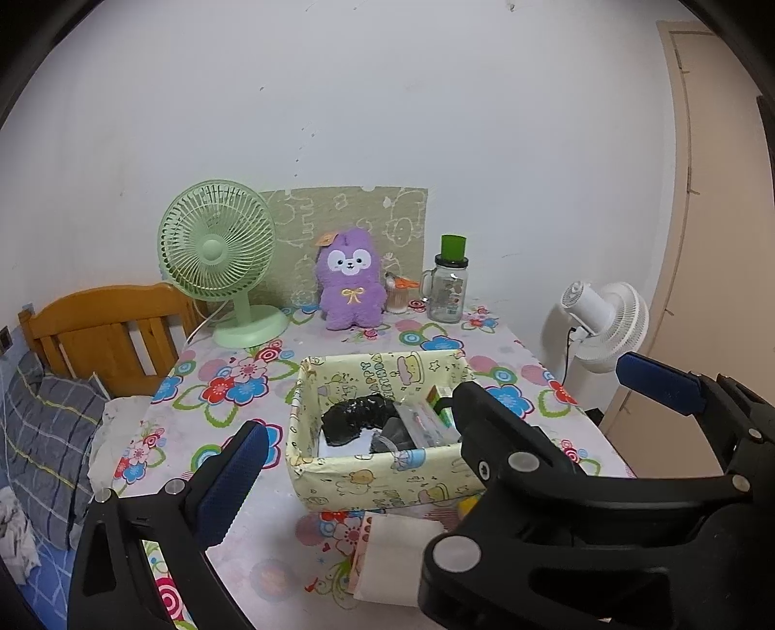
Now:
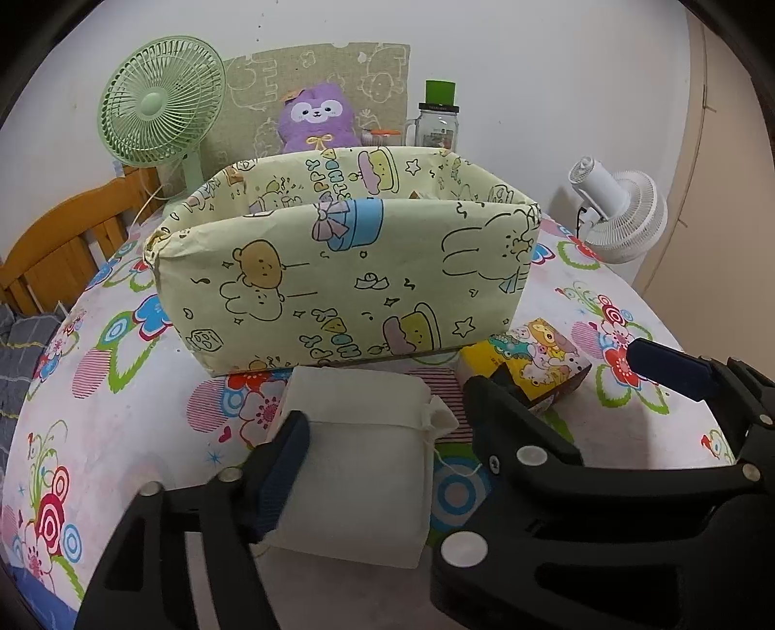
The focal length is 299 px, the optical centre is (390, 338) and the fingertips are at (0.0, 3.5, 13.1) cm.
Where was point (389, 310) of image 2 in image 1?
[422, 487]
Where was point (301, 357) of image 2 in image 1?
[370, 507]
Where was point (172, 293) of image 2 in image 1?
[306, 483]
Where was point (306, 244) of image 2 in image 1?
[387, 470]
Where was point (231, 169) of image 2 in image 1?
[306, 364]
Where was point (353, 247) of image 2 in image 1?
[409, 469]
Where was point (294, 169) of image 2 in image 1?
[352, 368]
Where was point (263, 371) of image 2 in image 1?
[343, 511]
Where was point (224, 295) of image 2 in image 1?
[337, 485]
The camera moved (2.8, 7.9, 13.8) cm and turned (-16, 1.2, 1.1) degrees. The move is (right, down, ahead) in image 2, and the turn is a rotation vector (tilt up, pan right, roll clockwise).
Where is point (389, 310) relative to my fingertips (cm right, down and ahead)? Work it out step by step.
In image 1: (422, 487)
Lens distortion: too large to triangulate
Depth: about 14.9 cm
Right of the camera = (x - centre x) * depth / focal length = (389 - 390) * 14.9 / 299 = 0.0 cm
Down from the camera = (y - centre y) * depth / focal length = (310 - 338) * 14.9 / 299 = -1.4 cm
From the fingertips = (right, down, depth) - fingertips = (0.0, -1.4, 14.9) - (0.0, 3.5, 13.1) = (0.0, -4.9, 1.8) cm
If I closed now, would that point be between the fingertips? no
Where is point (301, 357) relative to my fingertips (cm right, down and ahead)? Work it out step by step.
In image 1: (370, 507)
Lens distortion: noticeable, but triangulation still works here
Corrected for the turn = (370, 507) rotated by (16, -1.2, -1.1) degrees = (368, 410)
Parallax in x = 368 - 301 = 67 px
Pixels from centre = 368 - 390 = -22 px
Depth = (focal length * move right - pixels from centre * move ahead) / parallax = (299 * 2.8 - (-22) * 13.8) / 67 = (837.2 - (-303.6)) / 67 = 1140.8 / 67 = 17.0 cm
Right of the camera: about -5.3 cm
Down from the camera: about 1.1 cm
From the fingertips = (right, down, depth) - fingertips = (-5.3, 1.1, 17.0) - (0.0, 3.5, 13.1) = (-5.3, -2.4, 3.9) cm
If I closed now, would that point be between the fingertips? no
